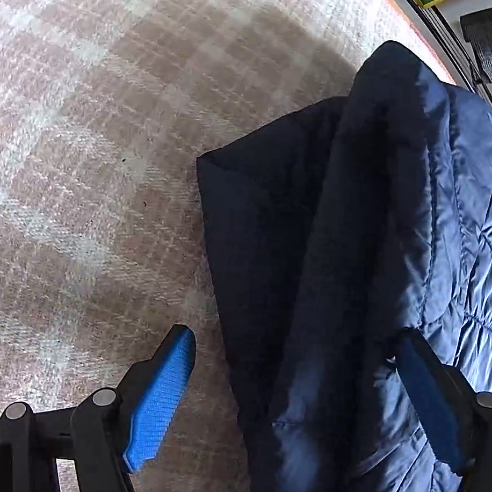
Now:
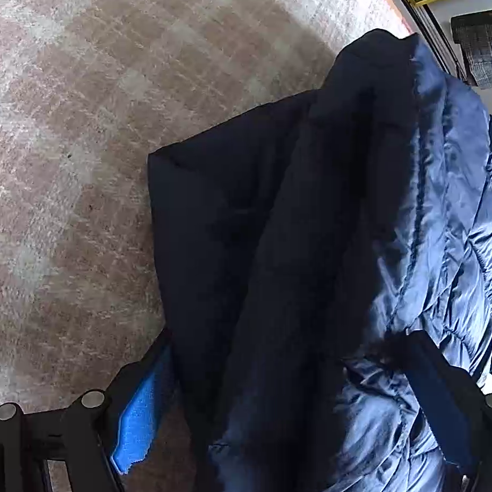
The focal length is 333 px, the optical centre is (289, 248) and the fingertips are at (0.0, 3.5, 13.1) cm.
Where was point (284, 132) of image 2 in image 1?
[312, 137]
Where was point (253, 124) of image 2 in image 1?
[285, 131]
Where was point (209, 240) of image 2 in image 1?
[254, 231]
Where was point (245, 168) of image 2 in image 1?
[281, 170]
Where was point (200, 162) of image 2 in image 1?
[241, 164]
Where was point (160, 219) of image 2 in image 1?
[206, 211]
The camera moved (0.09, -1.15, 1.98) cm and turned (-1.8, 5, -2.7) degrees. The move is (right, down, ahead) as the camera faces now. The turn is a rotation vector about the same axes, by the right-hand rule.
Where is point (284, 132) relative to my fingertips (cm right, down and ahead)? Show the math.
Match in image 1: (312, 137)
Lens distortion: small
Without the rotation = (312, 137) rotated by (1.8, -5, 2.7) degrees = (288, 126)
Disparity in y = 126 - 132 = -6 px, too small to triangulate
Estimated depth ≈ 13.1 cm
Right of the camera ≈ -0.2 cm
Down from the camera ≈ -4.8 cm
Offset = (right, down, depth) - fingertips = (-0.2, -4.8, 13.1) - (0.0, 3.5, 13.1) = (-0.2, -8.3, 0.0) cm
Would closing now pinch that exact spot? no
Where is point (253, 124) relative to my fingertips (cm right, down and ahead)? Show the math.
Match in image 1: (285, 131)
Lens distortion: small
Without the rotation = (285, 131) rotated by (1.8, -5, 2.7) degrees = (261, 118)
Disparity in x = 261 - 253 = 8 px, too small to triangulate
Estimated depth ≈ 13.3 cm
Right of the camera ≈ -1.5 cm
Down from the camera ≈ -5.2 cm
Offset = (right, down, depth) - fingertips = (-1.5, -5.2, 13.3) - (0.0, 3.5, 13.1) = (-1.5, -8.7, 0.2) cm
Would closing now pinch that exact spot? no
